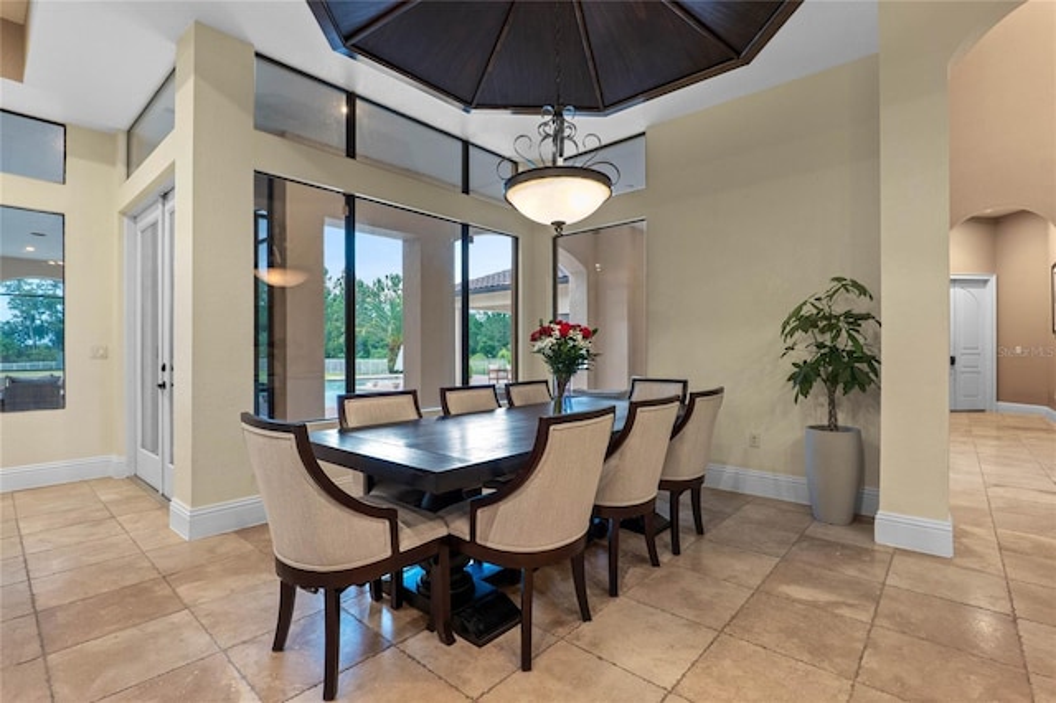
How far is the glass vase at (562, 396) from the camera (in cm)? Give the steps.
Edges: (563, 375), (561, 413)
True size: about 25.5 cm
Apparent size = sqrt((563 - 561)^2 + (413 - 375)^2) = 38 px
Focal length: about 500 px
Depth = focal length * true size / apparent size = 500 * 25.5 / 38 = 335.5 cm
